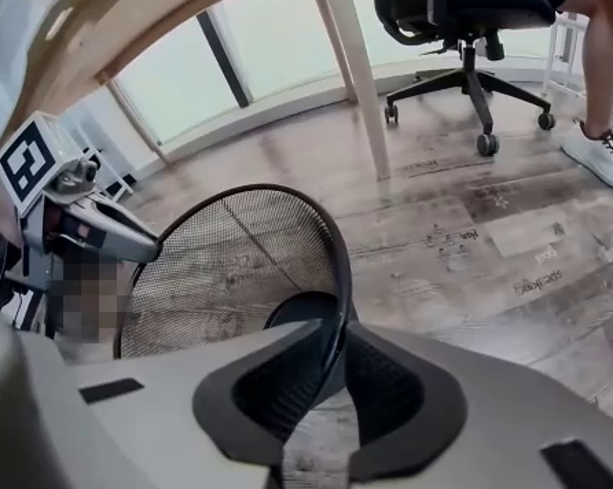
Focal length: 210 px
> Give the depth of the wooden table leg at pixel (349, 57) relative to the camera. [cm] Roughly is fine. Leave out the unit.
31
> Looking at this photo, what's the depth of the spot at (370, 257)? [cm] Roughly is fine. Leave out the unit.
42
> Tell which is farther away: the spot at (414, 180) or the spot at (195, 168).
spot at (195, 168)
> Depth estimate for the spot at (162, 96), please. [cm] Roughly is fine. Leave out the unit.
112
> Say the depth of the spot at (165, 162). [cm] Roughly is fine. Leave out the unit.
122
